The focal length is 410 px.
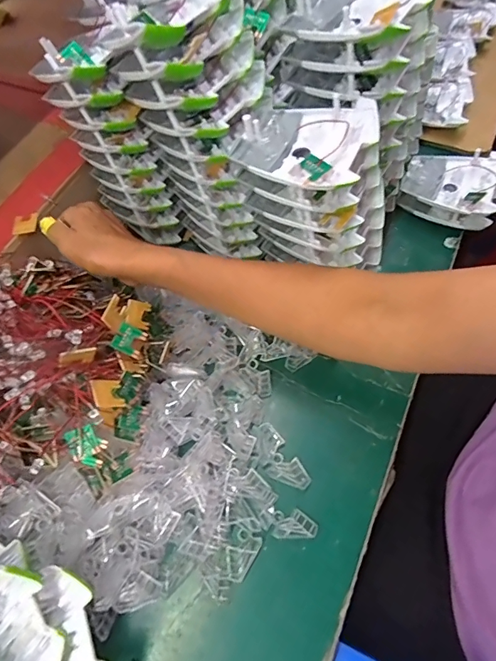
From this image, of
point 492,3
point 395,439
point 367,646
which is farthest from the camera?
point 492,3

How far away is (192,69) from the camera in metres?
0.303

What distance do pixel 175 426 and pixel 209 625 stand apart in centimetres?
16.3

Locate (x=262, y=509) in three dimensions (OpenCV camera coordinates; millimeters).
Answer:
(13, 161, 377)

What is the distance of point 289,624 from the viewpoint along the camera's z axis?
1.130 feet

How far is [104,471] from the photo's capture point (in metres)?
0.351

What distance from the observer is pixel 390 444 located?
404mm

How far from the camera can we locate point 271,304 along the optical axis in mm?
341

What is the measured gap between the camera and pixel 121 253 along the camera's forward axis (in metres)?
0.358

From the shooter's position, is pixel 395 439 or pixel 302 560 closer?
pixel 302 560

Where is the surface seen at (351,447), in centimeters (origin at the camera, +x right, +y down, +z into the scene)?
(9.9, 11.2, 40.4)

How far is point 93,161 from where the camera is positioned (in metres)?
0.445

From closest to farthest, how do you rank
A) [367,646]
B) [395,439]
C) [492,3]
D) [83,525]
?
[83,525] < [395,439] < [367,646] < [492,3]

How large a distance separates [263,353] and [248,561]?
19.2 centimetres

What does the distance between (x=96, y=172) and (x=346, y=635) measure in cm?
62.8

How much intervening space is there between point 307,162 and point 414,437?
1.312 ft

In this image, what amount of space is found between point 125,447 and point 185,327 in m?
0.136

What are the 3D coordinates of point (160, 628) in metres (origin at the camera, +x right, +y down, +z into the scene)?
(-0.072, 0.246, 0.343)

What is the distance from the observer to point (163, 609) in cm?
35.0

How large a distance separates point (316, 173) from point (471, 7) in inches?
26.13

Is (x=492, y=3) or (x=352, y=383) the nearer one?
(x=352, y=383)

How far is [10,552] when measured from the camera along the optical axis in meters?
0.325
